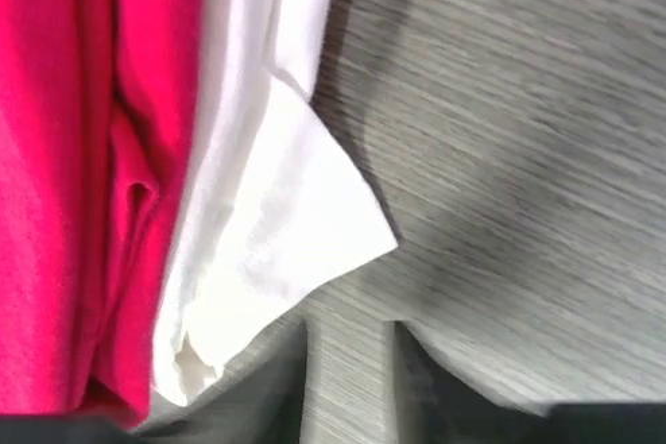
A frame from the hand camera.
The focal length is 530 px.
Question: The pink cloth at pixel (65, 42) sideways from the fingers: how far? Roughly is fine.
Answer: It's 42 millimeters left.

